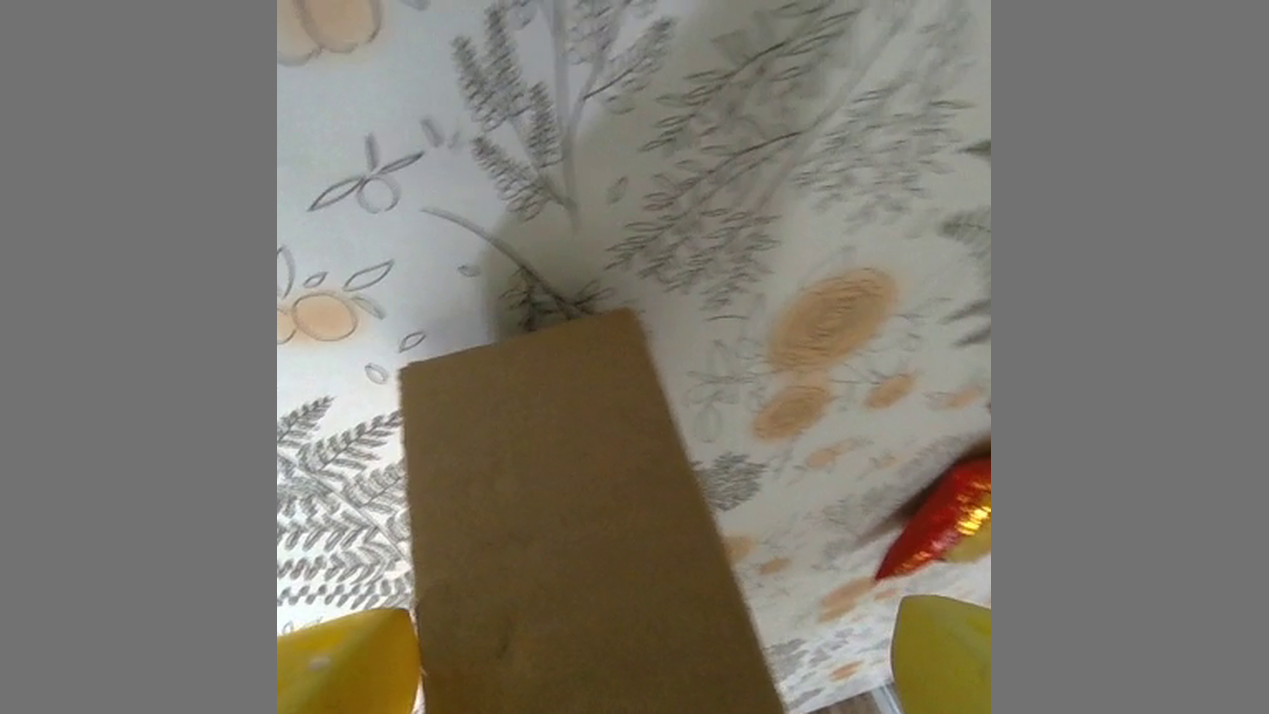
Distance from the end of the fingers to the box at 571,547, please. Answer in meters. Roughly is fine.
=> 0.02 metres
